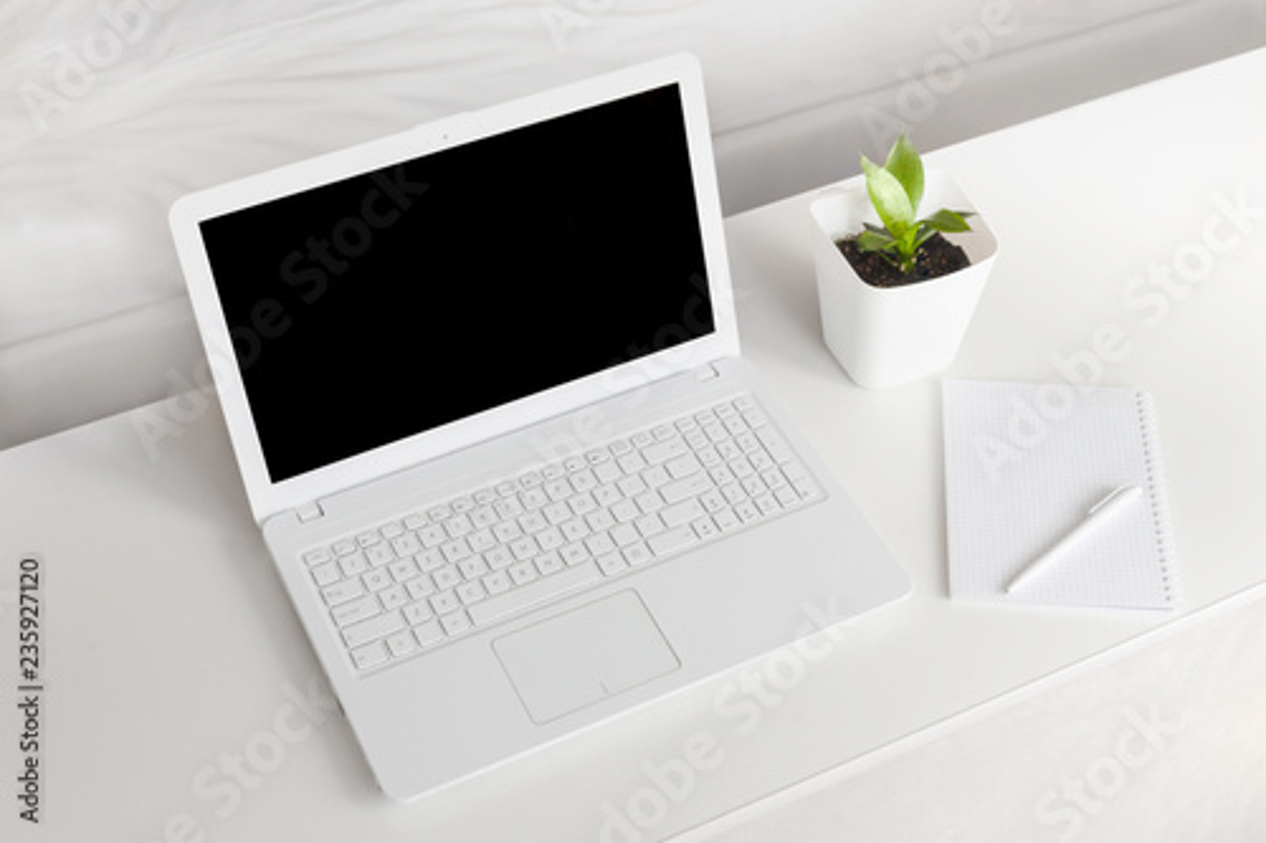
the white keyboard key at (535,593) observed depth: 150 centimetres
the white pen observed depth: 152 centimetres
the white flower pot observed depth: 158 centimetres
the laptop keyboard observed depth: 153 centimetres
